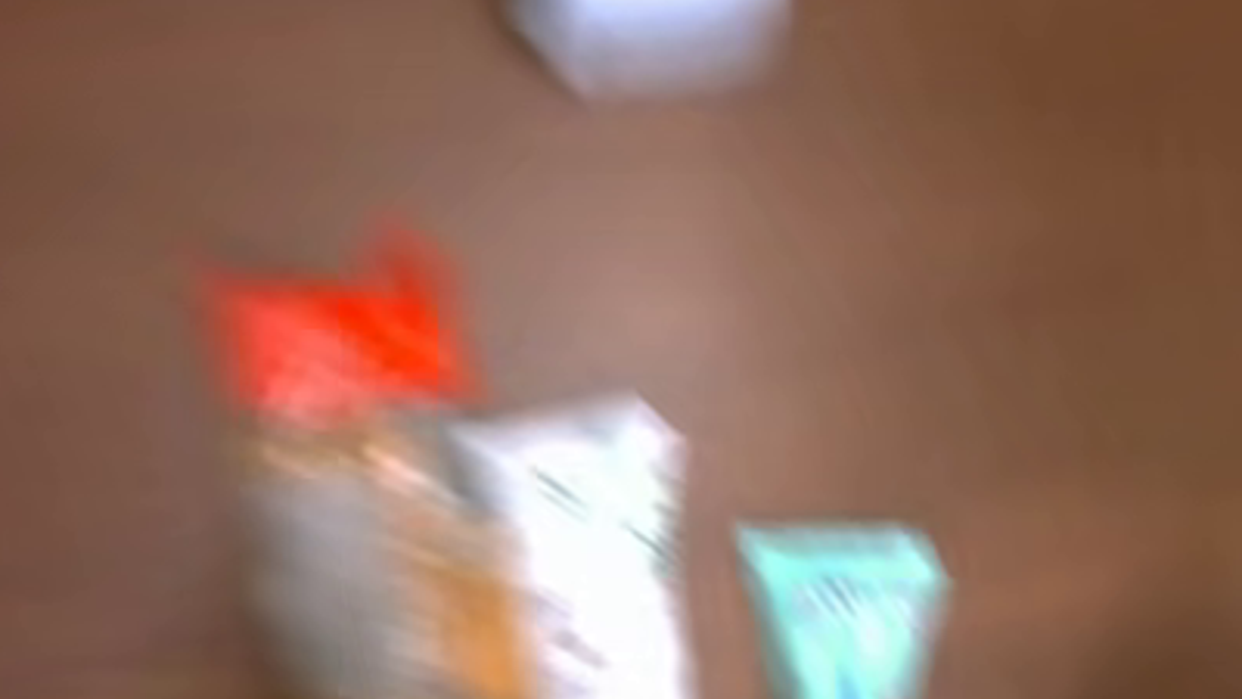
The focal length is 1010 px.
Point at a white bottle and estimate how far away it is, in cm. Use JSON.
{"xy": [650, 10], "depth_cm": 40.3}
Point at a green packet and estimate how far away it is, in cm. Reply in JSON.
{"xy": [849, 582], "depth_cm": 40.9}
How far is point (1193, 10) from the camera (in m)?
0.485
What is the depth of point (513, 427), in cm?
39.1
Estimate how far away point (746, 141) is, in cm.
42.1
